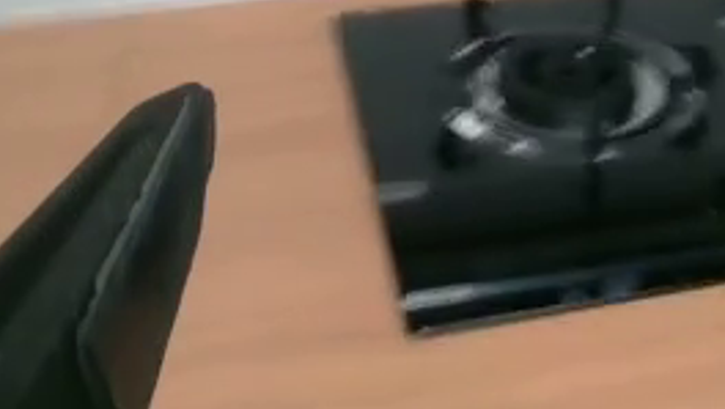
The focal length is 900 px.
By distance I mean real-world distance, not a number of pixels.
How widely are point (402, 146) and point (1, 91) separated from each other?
1.100ft

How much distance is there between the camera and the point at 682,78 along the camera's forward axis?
0.691 m

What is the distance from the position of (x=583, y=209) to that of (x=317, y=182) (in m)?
0.184

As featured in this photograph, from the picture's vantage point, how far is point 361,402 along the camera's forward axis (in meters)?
0.486

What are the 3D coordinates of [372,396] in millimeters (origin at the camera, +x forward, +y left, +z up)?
(488, -6, -102)

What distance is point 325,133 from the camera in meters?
0.674

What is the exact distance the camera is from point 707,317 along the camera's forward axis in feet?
1.665

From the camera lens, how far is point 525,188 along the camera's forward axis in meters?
0.602

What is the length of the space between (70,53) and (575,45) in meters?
0.429

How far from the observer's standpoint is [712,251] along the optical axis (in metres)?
0.542

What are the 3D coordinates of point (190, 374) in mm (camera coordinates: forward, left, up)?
(507, 91, -91)

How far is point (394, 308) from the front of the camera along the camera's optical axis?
0.534 meters

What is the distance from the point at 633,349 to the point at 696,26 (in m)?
0.383

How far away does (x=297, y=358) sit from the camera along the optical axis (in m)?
0.511

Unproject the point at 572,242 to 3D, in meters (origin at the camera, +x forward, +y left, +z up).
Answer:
(0.559, -0.133, -0.024)

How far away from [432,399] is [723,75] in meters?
0.391

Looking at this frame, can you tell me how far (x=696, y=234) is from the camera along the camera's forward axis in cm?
55.3

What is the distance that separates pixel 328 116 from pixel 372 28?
13.1 cm
